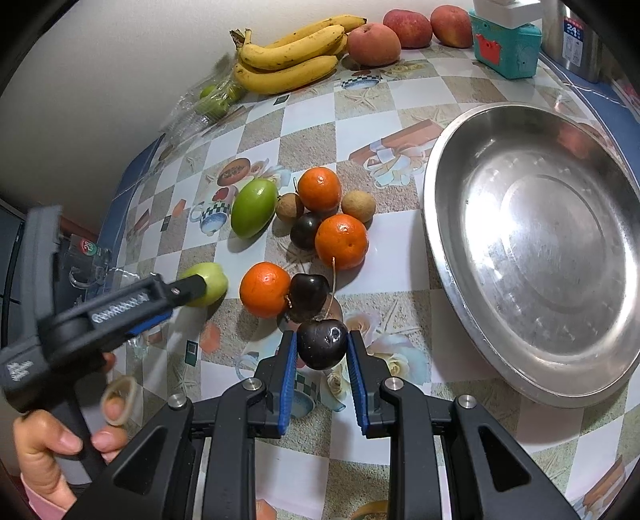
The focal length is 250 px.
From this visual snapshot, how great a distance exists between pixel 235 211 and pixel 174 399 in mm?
172

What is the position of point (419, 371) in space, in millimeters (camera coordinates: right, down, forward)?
(64, 61, 139)

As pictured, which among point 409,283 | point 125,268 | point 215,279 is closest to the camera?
point 409,283

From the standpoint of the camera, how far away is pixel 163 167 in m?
0.368

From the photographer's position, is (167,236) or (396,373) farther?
(167,236)

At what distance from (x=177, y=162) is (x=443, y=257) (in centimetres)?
42.7

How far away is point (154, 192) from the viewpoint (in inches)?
13.74

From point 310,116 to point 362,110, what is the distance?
62 millimetres

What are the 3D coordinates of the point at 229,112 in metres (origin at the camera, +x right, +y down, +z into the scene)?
(-0.153, -0.278, 0.332)

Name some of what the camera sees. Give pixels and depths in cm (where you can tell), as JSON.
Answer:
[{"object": "wide steel bowl", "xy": [472, 280], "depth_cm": 13.4}, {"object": "teal box", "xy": [506, 49]}, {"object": "dark plum", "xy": [304, 229], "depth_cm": 17.5}, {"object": "oblong green fruit", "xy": [255, 207], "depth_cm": 19.4}]

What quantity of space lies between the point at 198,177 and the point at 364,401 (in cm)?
34.6

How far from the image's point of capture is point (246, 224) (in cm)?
20.0

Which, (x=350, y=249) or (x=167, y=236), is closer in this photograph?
(x=350, y=249)

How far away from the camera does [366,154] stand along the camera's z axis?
198 millimetres

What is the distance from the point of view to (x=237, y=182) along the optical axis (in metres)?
0.258

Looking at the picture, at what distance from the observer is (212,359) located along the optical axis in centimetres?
20.2

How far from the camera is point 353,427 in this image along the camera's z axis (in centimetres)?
14.3

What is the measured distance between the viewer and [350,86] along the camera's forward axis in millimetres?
232
